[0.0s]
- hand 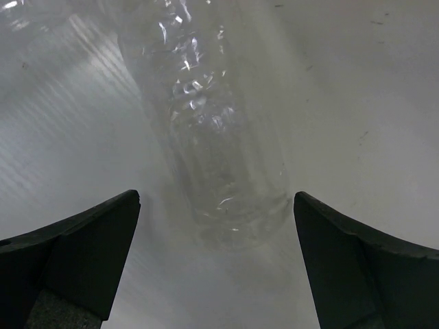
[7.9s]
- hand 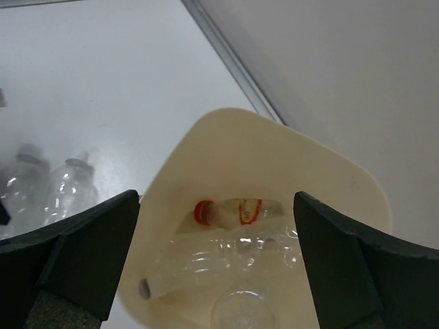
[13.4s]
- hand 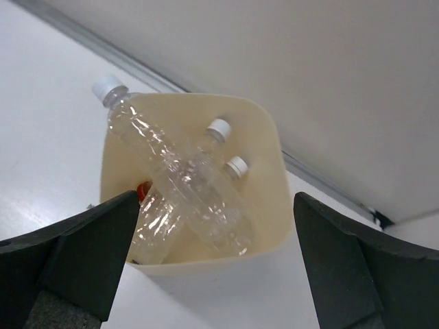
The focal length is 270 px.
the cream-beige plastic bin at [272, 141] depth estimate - 13.7 inches
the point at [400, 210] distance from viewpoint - 24.5 inches
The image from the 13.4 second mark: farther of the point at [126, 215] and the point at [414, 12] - the point at [414, 12]
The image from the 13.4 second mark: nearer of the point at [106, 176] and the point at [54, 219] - the point at [106, 176]
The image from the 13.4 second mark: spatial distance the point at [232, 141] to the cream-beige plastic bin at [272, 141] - 3.4 inches
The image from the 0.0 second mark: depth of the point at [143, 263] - 7.1 inches
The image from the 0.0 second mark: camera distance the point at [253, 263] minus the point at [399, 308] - 5.5 inches
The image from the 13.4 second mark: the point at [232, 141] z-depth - 16.4 inches
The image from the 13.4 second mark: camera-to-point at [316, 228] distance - 4.4 inches
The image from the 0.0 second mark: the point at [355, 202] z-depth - 8.5 inches
